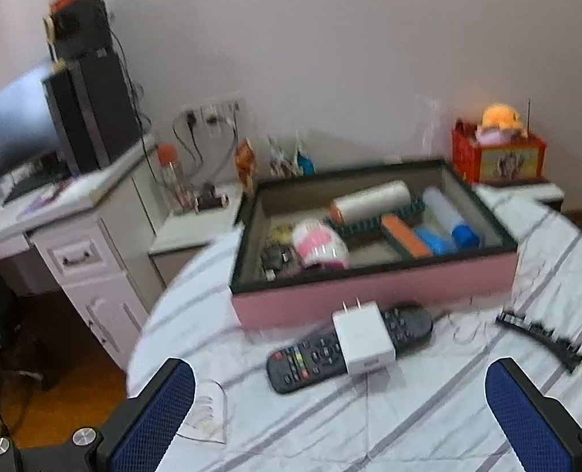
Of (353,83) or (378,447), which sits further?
(353,83)

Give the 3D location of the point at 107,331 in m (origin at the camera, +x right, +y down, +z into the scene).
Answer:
(-0.650, 0.318, 1.081)

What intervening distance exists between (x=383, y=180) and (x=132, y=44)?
1.135 metres

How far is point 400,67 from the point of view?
1.099 meters

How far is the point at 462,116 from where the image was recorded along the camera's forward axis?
3.826 feet

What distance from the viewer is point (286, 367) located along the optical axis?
28.2 cm

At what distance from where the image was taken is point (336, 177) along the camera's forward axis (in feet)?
1.626

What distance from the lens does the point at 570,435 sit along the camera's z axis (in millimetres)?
53

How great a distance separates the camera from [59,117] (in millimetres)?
878

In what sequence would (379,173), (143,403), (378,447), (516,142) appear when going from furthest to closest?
(516,142) → (379,173) → (378,447) → (143,403)

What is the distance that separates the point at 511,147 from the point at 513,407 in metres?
1.227

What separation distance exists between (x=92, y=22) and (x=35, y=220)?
2.124 feet

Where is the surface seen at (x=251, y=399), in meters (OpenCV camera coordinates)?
(-0.035, 0.133, 0.267)

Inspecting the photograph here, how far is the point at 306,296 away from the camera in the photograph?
1.031 ft

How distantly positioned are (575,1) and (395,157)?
1.098 m

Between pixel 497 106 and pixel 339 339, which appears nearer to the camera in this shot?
pixel 339 339

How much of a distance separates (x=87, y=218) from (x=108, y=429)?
0.931 metres

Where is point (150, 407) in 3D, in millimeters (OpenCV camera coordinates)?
(-40, 45, 82)

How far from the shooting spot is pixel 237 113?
122.9 centimetres

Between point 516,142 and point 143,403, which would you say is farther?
point 516,142

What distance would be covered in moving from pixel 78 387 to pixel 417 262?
57.71 inches

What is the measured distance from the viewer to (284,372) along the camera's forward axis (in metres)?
0.279

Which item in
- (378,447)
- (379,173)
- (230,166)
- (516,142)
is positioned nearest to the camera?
(378,447)
